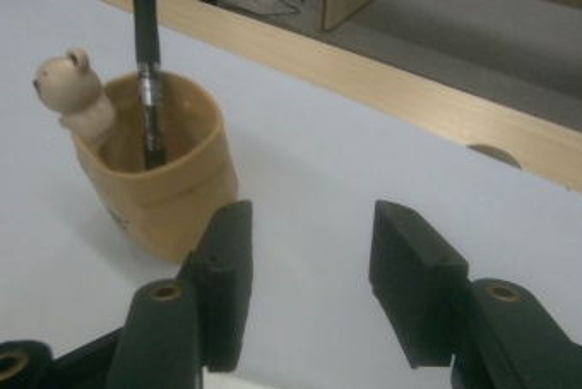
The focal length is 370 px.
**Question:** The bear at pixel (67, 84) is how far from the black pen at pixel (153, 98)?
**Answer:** 1.7 in.

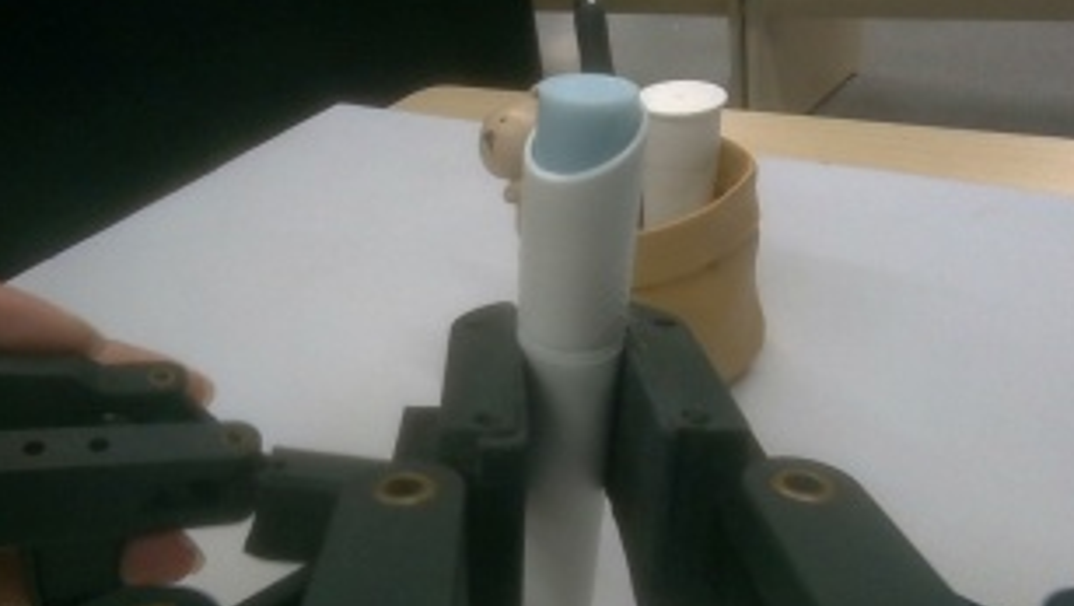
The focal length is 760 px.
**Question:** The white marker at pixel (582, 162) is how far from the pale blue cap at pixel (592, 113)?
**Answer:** 0.2 in.

